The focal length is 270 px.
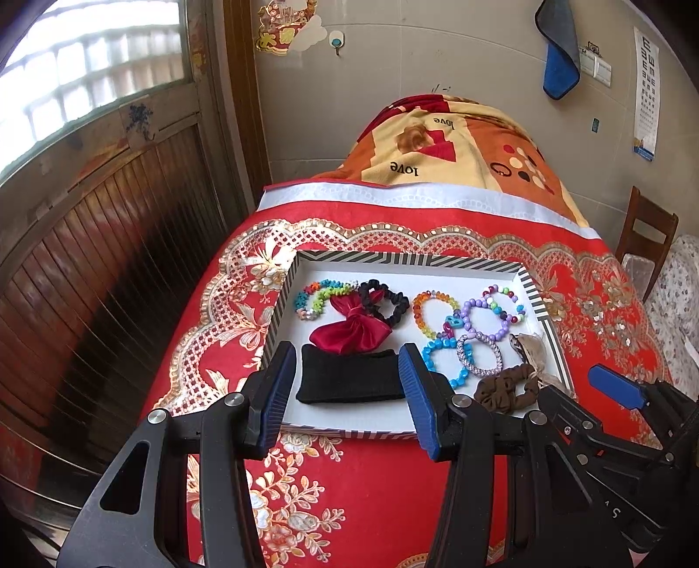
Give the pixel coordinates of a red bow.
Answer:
(349, 334)

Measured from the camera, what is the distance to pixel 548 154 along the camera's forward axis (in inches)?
22.15

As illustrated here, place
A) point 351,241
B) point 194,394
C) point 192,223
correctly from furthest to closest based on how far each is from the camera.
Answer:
point 192,223, point 351,241, point 194,394

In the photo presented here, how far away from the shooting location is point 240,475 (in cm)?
5.1

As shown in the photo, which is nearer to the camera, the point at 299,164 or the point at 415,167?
the point at 415,167

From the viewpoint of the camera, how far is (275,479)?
191 millimetres

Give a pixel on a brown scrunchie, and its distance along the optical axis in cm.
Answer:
(506, 388), 21.9 cm

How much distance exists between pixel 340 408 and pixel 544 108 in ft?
2.824

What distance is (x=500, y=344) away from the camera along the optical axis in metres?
0.282

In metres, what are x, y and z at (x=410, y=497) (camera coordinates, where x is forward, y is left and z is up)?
(0.177, -0.056, -0.183)

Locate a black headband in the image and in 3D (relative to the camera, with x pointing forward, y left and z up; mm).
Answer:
(349, 381), at (232, -3, -85)

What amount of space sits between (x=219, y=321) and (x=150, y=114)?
36.8 cm

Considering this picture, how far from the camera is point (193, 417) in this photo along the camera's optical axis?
7.0cm

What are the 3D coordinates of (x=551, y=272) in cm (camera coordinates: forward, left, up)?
(35.9, -34.6, 2.3)

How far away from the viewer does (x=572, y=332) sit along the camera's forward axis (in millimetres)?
285

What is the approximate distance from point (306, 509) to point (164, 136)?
56.6cm

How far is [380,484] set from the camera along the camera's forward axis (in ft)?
0.617

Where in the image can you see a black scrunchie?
[386,299]

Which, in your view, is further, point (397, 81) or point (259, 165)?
point (259, 165)

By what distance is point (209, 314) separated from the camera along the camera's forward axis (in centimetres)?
32.5

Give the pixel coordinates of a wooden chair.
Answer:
[646,236]

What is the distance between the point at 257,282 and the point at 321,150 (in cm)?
49.6

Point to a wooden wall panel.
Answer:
(109, 244)
